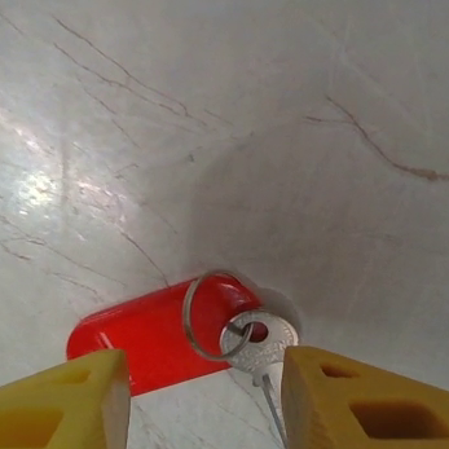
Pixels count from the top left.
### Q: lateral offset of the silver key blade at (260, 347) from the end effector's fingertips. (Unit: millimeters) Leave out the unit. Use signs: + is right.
12

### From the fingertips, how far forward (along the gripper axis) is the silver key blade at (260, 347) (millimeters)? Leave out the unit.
14

